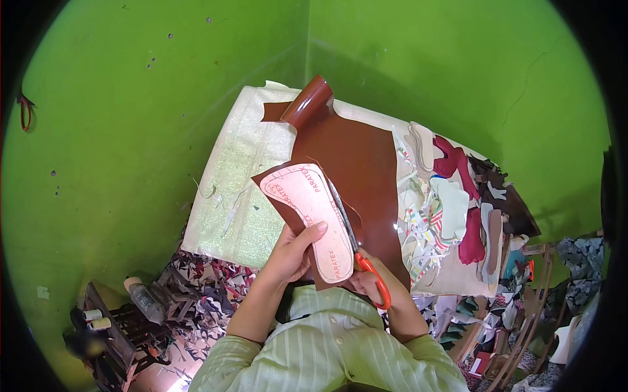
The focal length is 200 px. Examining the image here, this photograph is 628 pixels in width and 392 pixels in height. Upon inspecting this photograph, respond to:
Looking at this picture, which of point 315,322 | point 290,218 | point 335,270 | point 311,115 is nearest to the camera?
point 335,270

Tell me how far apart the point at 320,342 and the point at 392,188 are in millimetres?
464

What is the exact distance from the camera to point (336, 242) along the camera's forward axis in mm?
251

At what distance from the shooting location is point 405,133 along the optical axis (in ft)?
2.134

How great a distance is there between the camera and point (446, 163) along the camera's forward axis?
2.001 ft

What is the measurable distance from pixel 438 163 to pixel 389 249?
0.383 m

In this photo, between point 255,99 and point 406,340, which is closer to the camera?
point 406,340

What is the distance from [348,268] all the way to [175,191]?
0.986 meters

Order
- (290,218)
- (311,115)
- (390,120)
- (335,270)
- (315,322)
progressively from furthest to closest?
(390,120) > (311,115) > (315,322) > (290,218) > (335,270)

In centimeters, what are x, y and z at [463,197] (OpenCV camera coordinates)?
(53.4, 0.0, 54.3)

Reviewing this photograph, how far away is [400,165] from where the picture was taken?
0.612m

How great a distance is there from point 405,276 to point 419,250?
11.2 centimetres

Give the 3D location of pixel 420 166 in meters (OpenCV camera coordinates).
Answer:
(0.379, -0.102, 0.605)

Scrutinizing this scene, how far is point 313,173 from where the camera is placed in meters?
0.246

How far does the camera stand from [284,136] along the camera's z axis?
62.2 cm

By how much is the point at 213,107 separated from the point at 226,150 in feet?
1.168

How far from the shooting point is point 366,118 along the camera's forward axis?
0.642m

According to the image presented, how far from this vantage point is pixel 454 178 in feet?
2.008

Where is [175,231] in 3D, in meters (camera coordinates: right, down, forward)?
(-0.823, 0.211, 1.036)

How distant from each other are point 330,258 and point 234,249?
0.365 meters

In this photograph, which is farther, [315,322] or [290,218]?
[315,322]

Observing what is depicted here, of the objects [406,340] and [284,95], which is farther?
[284,95]

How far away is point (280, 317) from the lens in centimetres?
36.0
